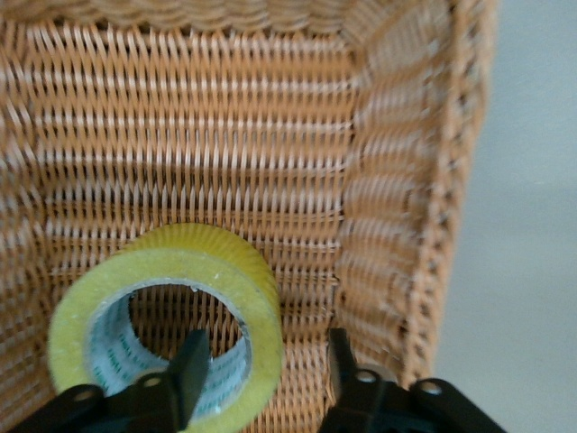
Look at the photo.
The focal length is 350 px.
[INFO] d(the surface at (408, 308), the surface at (346, 34)) (centimeters): 13.2
[INFO] the surface at (109, 138) depth from viewpoint (centimeters): 18.1
[INFO] the surface at (445, 253) depth (centimeters): 14.2
[INFO] proximity winner the surface at (408, 308) vs the surface at (316, 283): surface at (408, 308)
